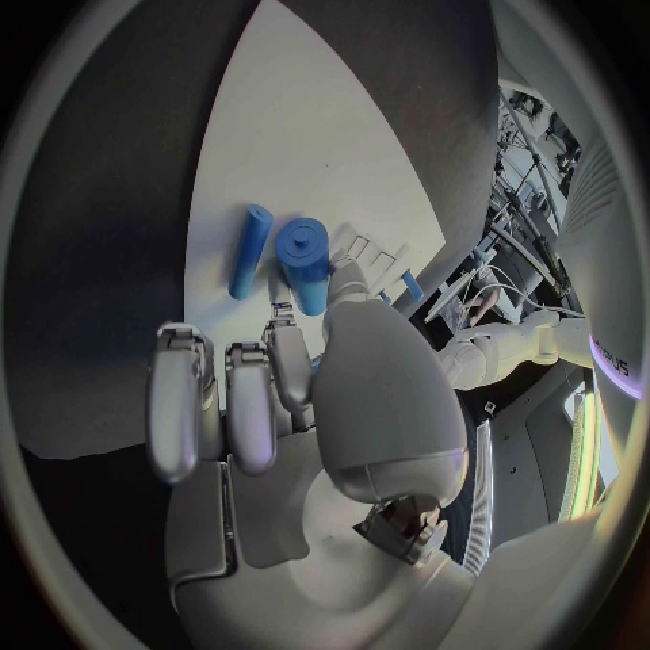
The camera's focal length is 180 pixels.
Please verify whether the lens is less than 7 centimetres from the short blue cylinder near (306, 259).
no
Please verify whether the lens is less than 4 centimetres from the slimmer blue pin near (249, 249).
no
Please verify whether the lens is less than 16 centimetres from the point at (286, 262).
yes
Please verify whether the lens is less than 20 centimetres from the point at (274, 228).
yes
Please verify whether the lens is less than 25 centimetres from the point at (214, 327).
yes
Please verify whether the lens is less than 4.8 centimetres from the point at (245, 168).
no
